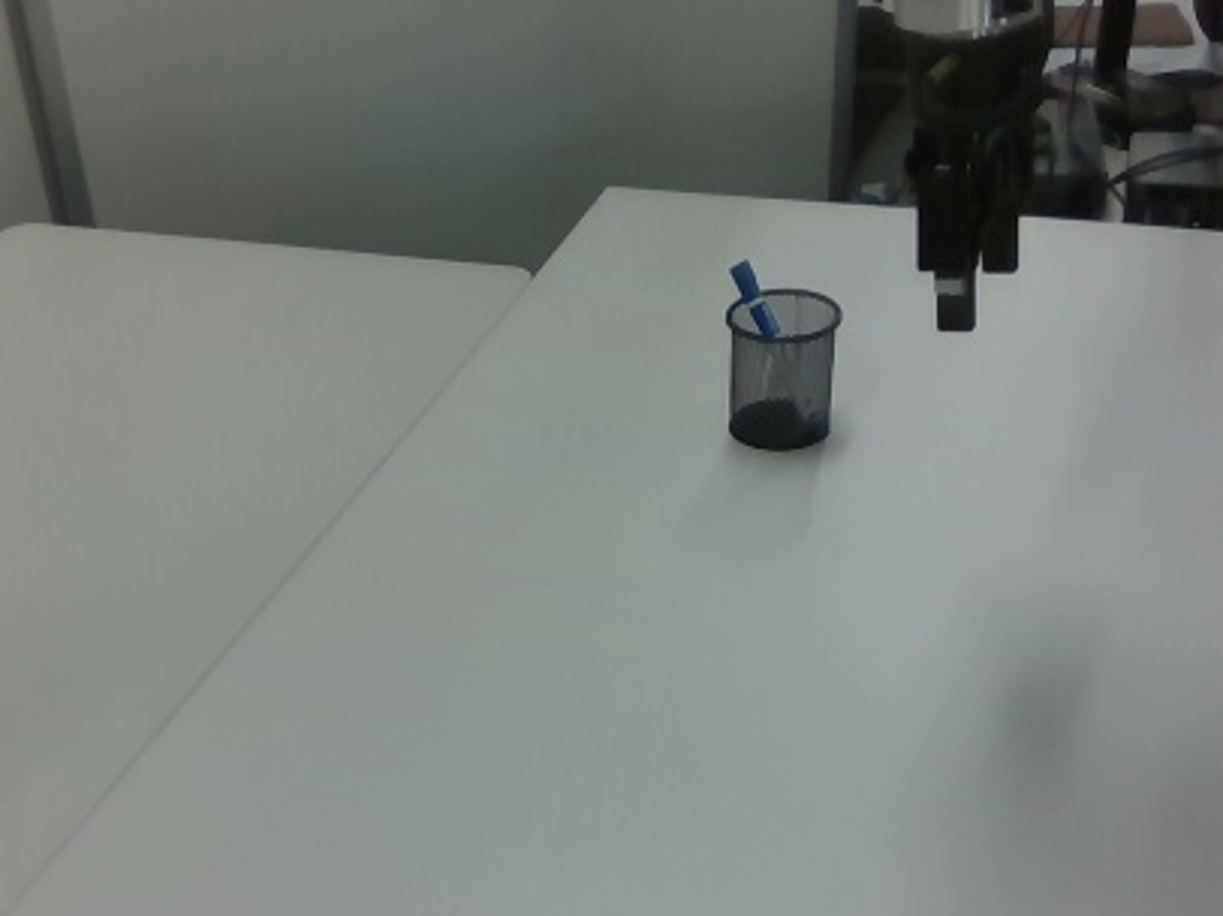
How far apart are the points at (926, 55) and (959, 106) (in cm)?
3.4
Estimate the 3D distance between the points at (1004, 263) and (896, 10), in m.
0.19
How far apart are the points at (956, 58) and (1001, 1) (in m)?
0.05
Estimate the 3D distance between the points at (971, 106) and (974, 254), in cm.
8.2
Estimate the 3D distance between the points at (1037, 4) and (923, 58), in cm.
6.5
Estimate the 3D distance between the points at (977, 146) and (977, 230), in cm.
4.6
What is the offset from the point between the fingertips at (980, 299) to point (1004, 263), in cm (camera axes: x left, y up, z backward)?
-2.2, 2.8, -2.6
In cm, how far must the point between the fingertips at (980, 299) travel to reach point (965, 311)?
5.4
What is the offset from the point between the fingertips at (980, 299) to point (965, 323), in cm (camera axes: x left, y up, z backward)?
2.0, -2.3, 4.4
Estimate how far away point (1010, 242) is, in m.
1.13
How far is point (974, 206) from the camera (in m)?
1.06
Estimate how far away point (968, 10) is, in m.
0.98
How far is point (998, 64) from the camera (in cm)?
100.5
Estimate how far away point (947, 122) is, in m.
1.03
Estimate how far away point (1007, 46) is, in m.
1.00
